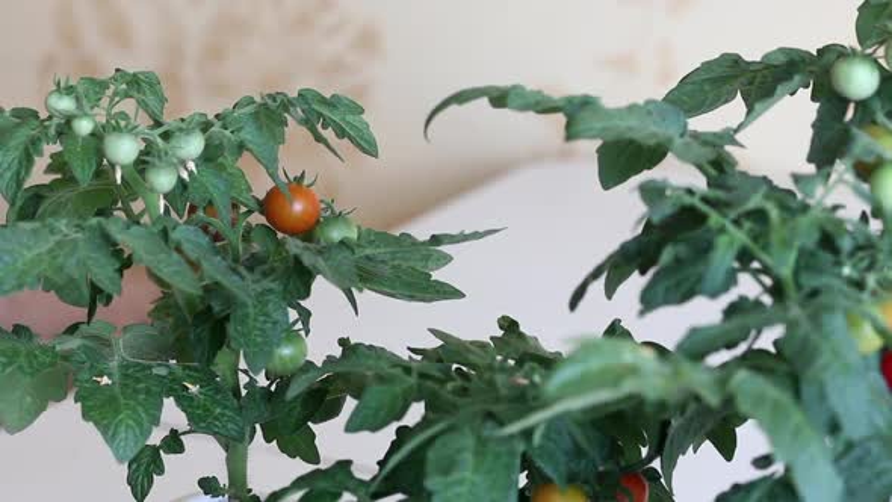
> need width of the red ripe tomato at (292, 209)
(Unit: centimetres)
approximately 2.4 cm
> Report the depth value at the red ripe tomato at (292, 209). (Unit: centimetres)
approximately 95.1 cm
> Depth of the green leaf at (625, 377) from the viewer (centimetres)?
approximately 66.1 cm
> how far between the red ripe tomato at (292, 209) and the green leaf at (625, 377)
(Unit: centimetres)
approximately 32.4 cm
